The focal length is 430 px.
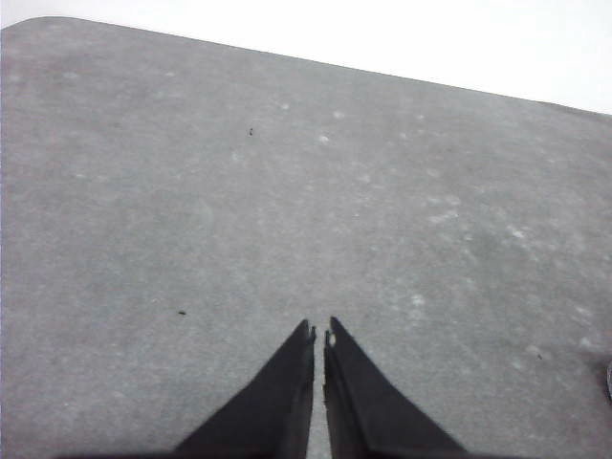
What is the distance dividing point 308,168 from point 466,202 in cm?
15.5

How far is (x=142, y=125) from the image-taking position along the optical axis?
1.391ft

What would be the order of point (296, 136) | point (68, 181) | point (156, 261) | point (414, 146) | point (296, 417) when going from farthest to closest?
point (414, 146) → point (296, 136) → point (68, 181) → point (156, 261) → point (296, 417)

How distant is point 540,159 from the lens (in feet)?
1.755

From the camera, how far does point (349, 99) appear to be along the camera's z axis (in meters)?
0.583

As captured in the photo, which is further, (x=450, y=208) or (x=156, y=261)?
(x=450, y=208)

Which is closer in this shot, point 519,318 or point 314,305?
point 314,305

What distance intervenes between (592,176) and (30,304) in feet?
1.859

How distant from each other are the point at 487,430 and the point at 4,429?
8.99 inches

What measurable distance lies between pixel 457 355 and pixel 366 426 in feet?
0.690

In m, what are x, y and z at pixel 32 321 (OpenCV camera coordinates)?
(-0.152, 0.050, 0.232)

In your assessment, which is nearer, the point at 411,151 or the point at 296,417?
the point at 296,417

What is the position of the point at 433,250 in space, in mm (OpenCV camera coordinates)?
(92, 17, 347)

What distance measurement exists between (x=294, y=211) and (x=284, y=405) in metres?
0.280

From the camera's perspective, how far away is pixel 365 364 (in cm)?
9.7

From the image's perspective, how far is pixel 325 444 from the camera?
20.6cm

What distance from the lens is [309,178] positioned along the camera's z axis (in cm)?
40.2

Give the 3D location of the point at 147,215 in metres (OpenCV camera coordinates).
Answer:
(-0.124, -0.010, 0.318)

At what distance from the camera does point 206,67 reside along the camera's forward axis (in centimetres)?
58.2

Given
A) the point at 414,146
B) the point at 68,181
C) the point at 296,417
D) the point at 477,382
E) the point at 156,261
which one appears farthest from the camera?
the point at 414,146

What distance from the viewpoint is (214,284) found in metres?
0.276

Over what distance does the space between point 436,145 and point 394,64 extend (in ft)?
0.802

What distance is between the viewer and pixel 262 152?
0.425 meters
